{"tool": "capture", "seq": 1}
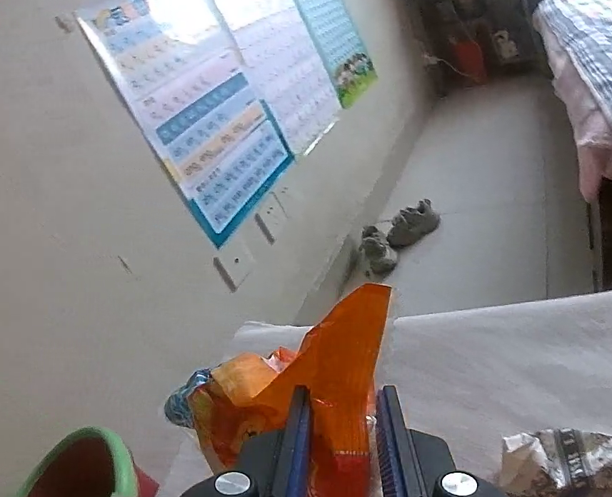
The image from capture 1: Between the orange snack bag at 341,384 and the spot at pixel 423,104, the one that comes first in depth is the orange snack bag at 341,384.
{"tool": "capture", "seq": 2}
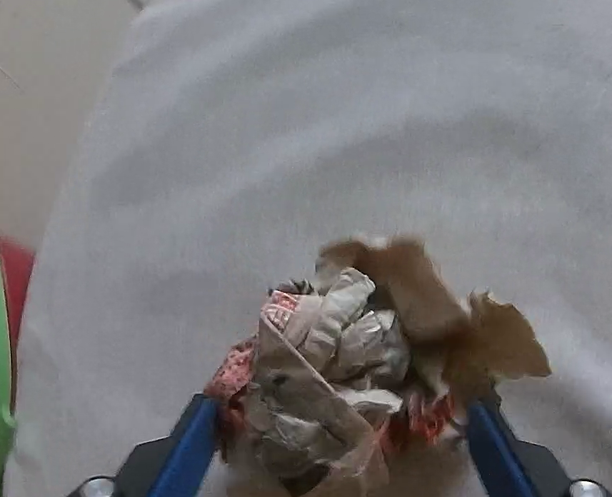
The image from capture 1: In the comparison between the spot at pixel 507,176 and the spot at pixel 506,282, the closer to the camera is the spot at pixel 506,282.
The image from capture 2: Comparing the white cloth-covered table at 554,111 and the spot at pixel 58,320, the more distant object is the spot at pixel 58,320.
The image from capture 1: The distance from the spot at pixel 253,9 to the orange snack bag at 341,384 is 1218 millimetres.
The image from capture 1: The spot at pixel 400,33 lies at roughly 2016 millimetres from the camera.
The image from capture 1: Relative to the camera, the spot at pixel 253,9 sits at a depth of 1092 millimetres.
